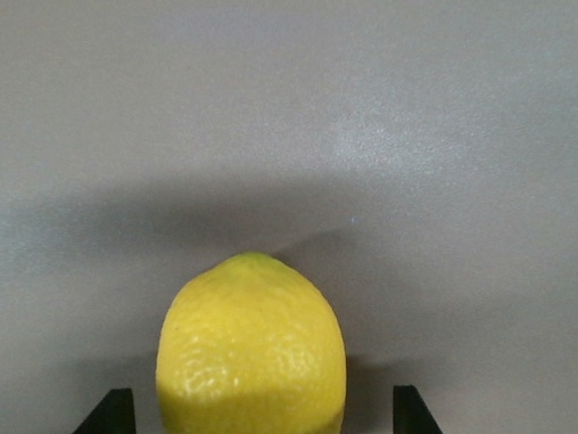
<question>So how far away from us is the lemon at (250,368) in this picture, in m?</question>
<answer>About 0.123 m from the camera.</answer>
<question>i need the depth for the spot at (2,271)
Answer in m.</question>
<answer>That's 0.186 m.</answer>
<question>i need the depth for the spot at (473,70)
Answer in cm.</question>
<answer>It's 17.6 cm away.</answer>
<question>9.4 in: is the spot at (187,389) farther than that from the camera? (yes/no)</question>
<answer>no</answer>
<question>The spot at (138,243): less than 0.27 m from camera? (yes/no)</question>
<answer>yes</answer>
